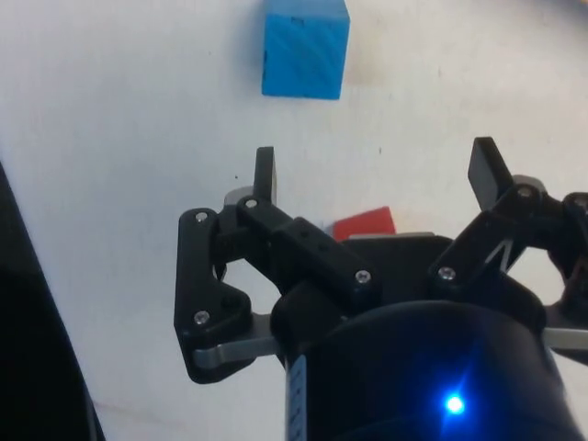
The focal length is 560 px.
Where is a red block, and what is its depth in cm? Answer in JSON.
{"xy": [377, 220], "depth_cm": 44.7}
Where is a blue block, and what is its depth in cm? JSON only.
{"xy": [307, 31], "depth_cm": 31.4}
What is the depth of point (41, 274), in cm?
50.1
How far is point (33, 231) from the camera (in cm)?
47.1
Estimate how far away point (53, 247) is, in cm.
48.1
